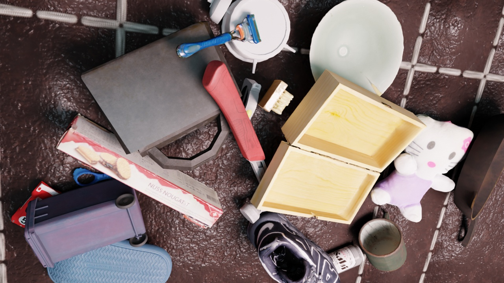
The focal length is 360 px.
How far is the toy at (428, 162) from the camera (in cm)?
71.4
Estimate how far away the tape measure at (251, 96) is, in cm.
60.2
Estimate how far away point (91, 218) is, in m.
0.524
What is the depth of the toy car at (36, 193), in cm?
58.9
